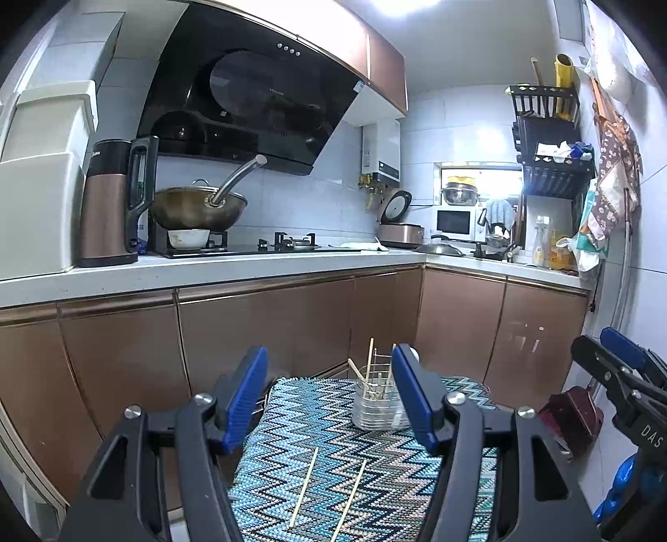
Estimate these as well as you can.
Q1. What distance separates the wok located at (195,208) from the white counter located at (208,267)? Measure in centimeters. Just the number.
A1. 22.4

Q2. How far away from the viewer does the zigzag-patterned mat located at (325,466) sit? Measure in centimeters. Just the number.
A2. 37.6

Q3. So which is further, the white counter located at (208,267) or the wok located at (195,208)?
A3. wok

